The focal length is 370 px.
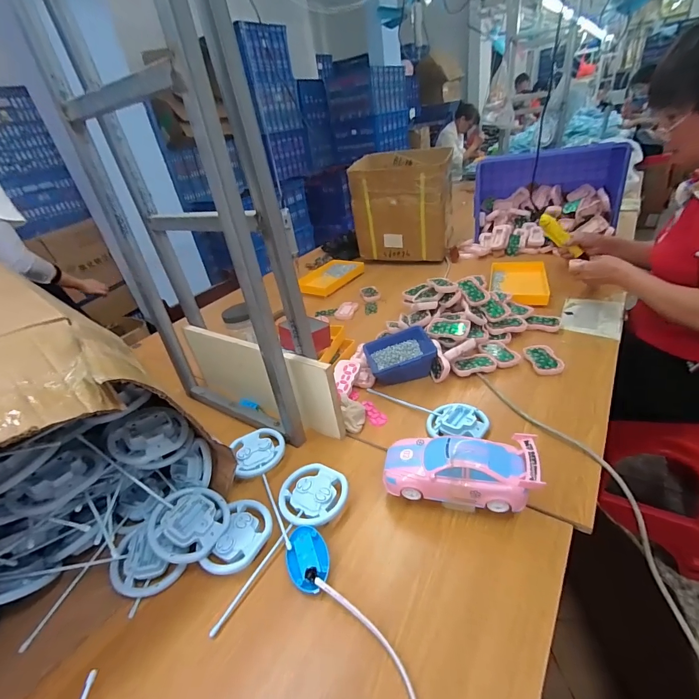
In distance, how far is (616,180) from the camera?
1.18m

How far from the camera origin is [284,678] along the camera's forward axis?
1.274 feet

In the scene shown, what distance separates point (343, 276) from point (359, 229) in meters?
0.19

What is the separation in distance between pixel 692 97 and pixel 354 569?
1011 mm

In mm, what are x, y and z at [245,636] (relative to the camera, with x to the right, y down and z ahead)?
(-119, 331, 424)

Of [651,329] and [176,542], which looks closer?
[176,542]

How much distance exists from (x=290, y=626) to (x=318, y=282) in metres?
0.98

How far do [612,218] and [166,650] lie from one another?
147.7 centimetres

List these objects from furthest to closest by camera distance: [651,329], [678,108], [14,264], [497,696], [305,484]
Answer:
[14,264], [651,329], [678,108], [305,484], [497,696]

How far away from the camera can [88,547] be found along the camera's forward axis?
528 millimetres

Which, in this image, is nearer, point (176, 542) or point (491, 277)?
point (176, 542)

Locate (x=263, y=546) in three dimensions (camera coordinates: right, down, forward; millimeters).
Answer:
(-116, 266, 496)

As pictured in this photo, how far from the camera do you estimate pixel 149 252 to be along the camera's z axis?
2.271 feet

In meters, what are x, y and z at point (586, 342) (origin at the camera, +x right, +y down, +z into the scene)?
(0.511, -0.015, 0.792)

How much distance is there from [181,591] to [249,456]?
204 millimetres

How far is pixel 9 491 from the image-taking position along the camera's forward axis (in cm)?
44.3

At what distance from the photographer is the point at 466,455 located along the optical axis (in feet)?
1.60

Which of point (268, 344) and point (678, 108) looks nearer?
point (268, 344)

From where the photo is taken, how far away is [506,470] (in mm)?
476

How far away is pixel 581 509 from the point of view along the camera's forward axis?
1.628 feet

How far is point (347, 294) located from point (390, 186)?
372 millimetres

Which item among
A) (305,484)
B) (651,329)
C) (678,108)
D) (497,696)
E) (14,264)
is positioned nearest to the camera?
(497,696)

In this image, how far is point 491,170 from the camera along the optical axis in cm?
128.4
